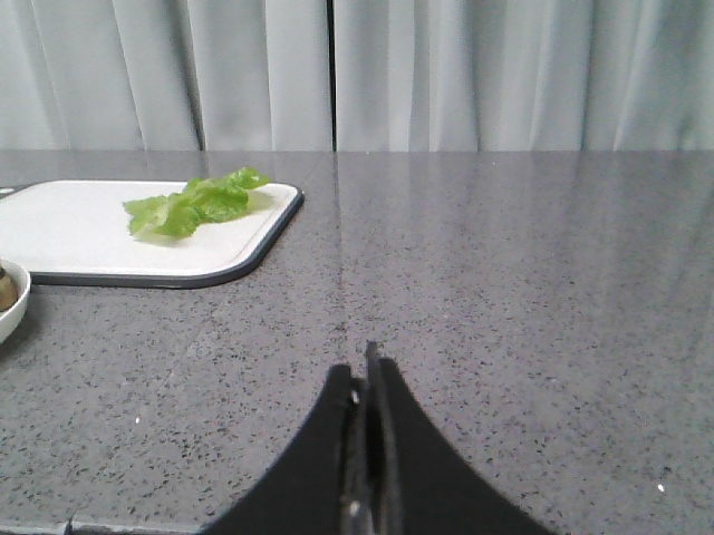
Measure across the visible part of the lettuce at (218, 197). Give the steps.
Actual size ≈ 13.7 cm
Edges: (128, 228), (269, 181)
Apparent size = √((269 - 128)² + (228 - 181)²) = 149 px
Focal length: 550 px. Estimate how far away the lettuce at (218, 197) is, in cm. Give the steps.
Distance = focal length · actual size / apparent size = 550 · 13.7 / 149 = 50.6 cm
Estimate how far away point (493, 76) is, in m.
0.727
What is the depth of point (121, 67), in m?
0.770
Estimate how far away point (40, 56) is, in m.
0.768
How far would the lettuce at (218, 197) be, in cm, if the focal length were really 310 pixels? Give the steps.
Distance = focal length · actual size / apparent size = 310 · 13.7 / 149 = 28.5 cm
